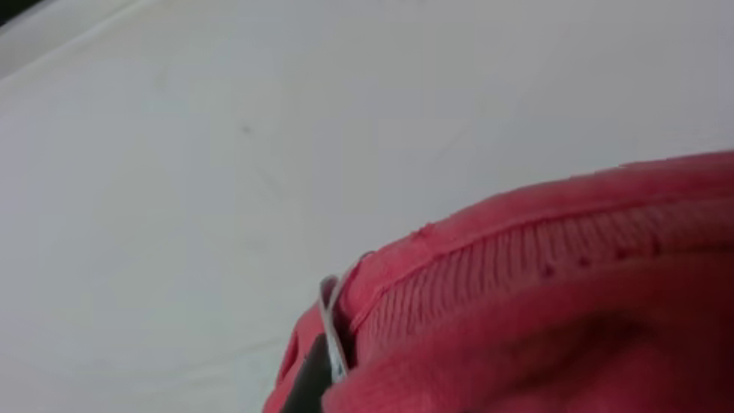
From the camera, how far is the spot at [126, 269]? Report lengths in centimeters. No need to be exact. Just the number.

29

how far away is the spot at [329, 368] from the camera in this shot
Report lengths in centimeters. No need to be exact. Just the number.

8

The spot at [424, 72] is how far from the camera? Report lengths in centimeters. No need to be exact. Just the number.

22

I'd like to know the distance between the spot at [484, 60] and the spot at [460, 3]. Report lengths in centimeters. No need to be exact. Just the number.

3

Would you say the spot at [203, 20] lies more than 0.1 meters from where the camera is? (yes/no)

yes

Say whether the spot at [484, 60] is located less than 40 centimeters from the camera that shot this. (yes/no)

yes

